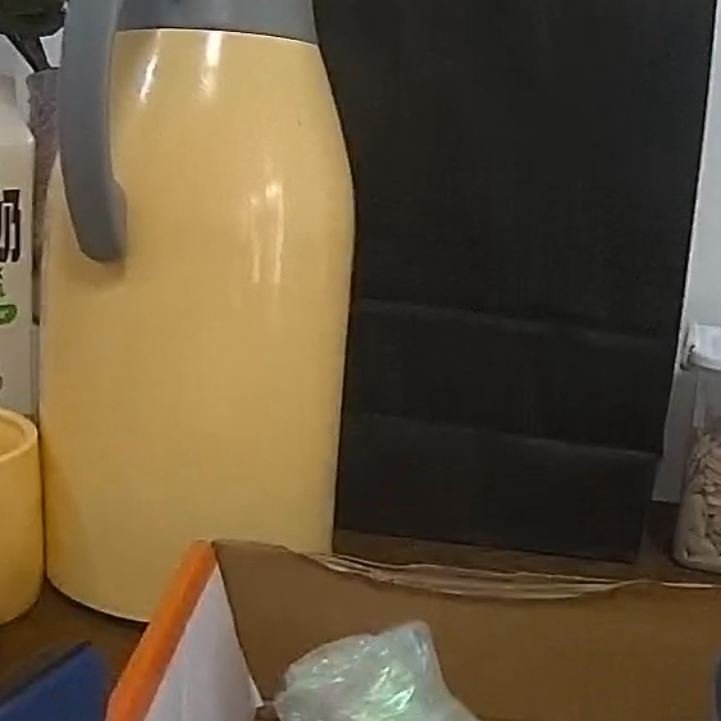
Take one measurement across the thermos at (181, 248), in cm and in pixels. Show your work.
Real size ≈ 13.3 cm
Endpoints: (43, 238), (352, 261)
Size in the image = √((352 − 43)² + (261 − 238)²) = 310 px
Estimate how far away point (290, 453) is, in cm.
40.9
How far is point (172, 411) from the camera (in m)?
0.377
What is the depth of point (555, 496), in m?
0.520
